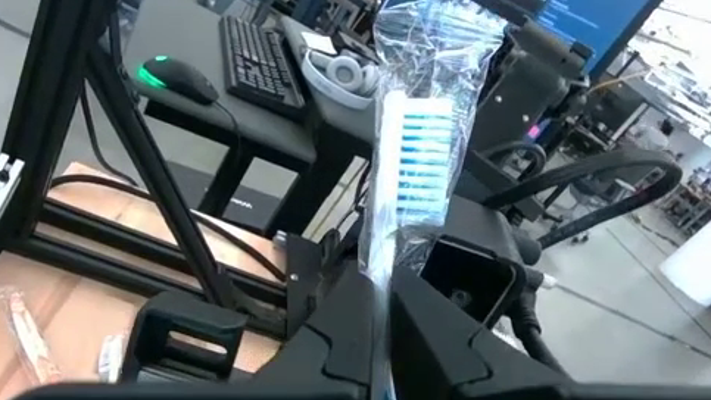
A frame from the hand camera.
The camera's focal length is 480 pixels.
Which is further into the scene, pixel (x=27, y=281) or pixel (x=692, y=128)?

Pixel (x=692, y=128)

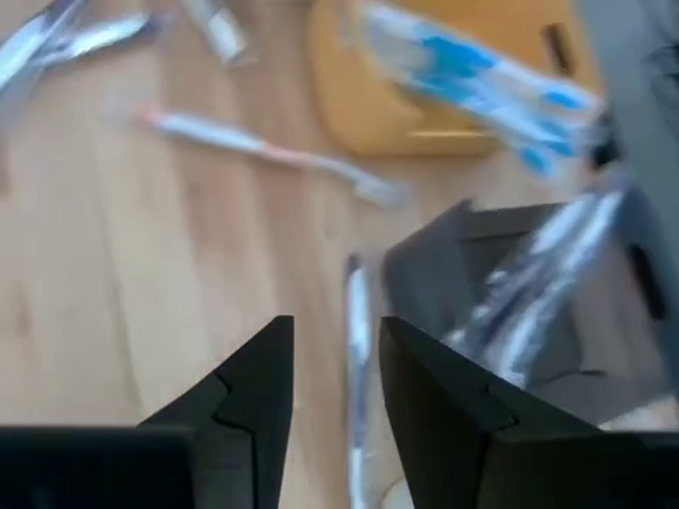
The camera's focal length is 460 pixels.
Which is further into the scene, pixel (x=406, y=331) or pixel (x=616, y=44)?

Pixel (x=616, y=44)

